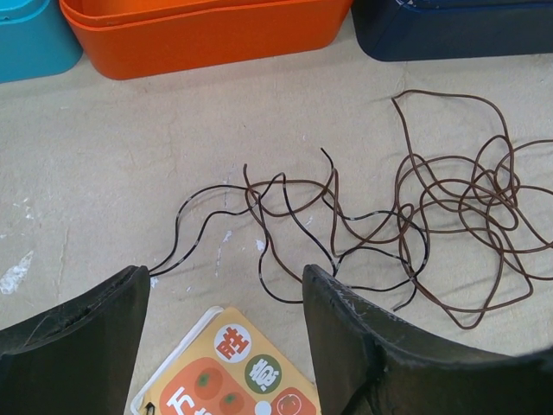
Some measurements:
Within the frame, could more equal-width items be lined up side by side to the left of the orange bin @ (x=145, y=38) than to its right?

no

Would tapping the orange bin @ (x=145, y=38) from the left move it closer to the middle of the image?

yes

